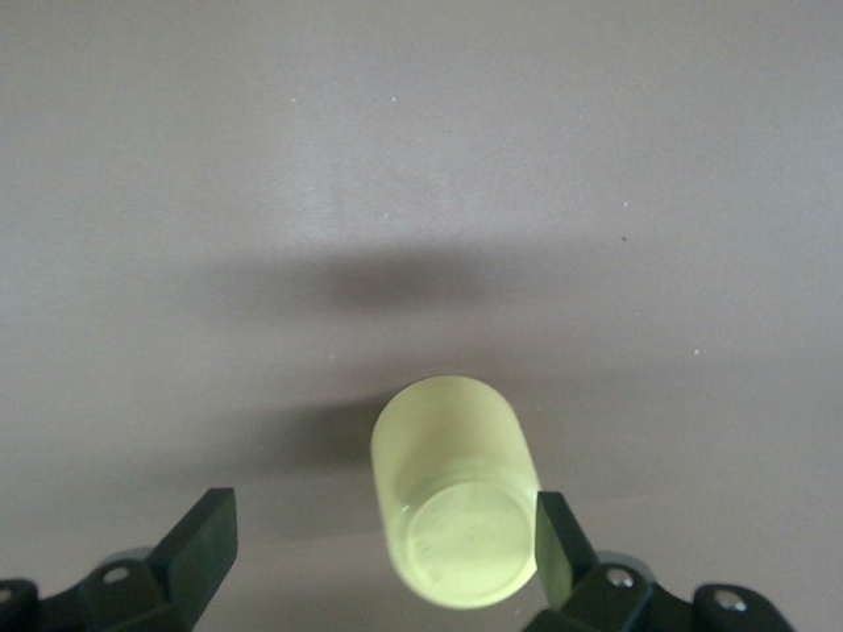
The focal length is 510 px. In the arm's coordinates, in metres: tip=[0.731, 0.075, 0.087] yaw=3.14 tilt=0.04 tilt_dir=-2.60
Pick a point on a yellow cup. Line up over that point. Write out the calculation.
Yellow cup: pixel (452, 461)
Going straight down, the gripper lands at: (392, 470)
Offset right in the picture ≈ 0.021 m
Offset up in the picture ≈ 0.008 m
Picture right, in the arm's axes = (cos(yaw), sin(yaw)) = (cos(3.14), sin(3.14)) = (-1.000, 0.002)
Picture up, in the arm's axes = (-sin(yaw), cos(yaw)) = (-0.002, -1.000)
Move = offset right · picture right + offset up · picture up = 0.021 · (-1.000, 0.002) + 0.008 · (-0.002, -1.000) = (-0.021, -0.008) m
Goal = tip + move = (0.731, 0.075) + (-0.021, -0.008) = (0.710, 0.067) m
Length of the move = √((-0.021)² + (-0.008)²) = 0.022 m
Lined up before moving (within 0.02 m)? 0.022 ≥ 0.02, so no
